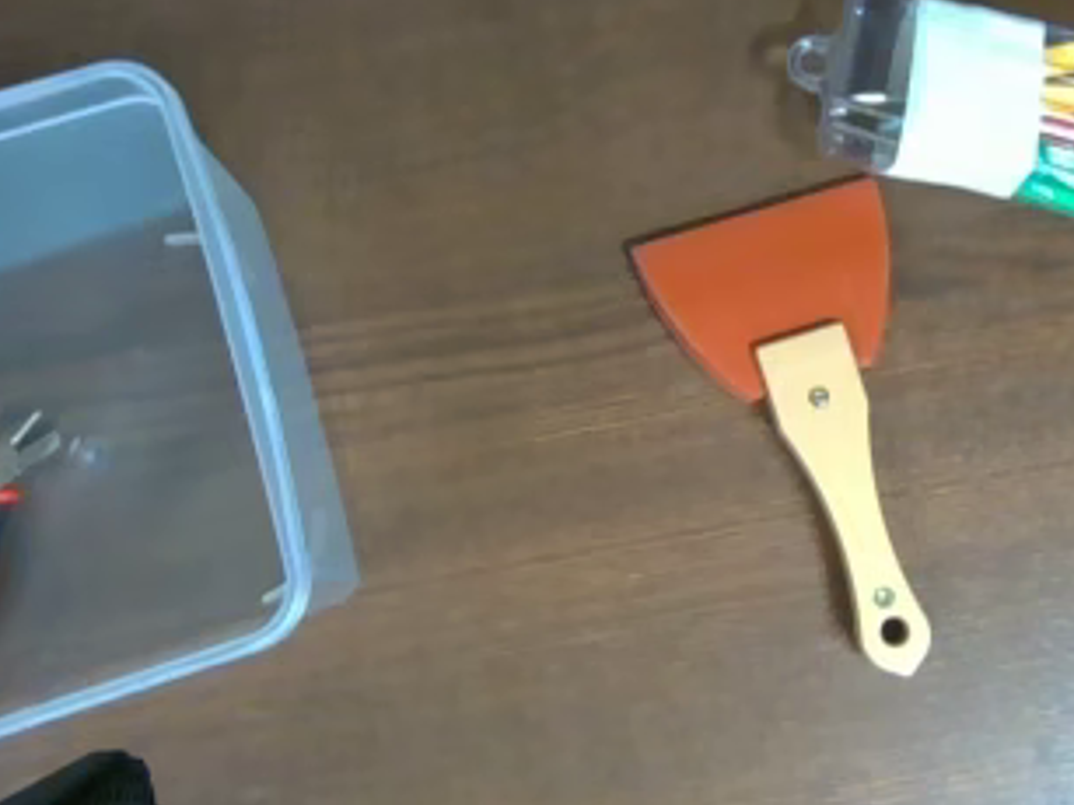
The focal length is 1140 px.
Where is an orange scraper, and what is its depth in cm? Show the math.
Location: (767, 278)
Edges: (752, 212), (889, 668)
Size in pixels = √((889 − 752)² + (668 − 212)²) = 476 px
Real size ≈ 17.8 cm
Depth = focal length × real size / size in pixels = 1140 × 17.8 / 476 = 42.6 cm
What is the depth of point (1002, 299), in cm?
44.2
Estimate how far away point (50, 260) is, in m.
0.438
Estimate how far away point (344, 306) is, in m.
0.438
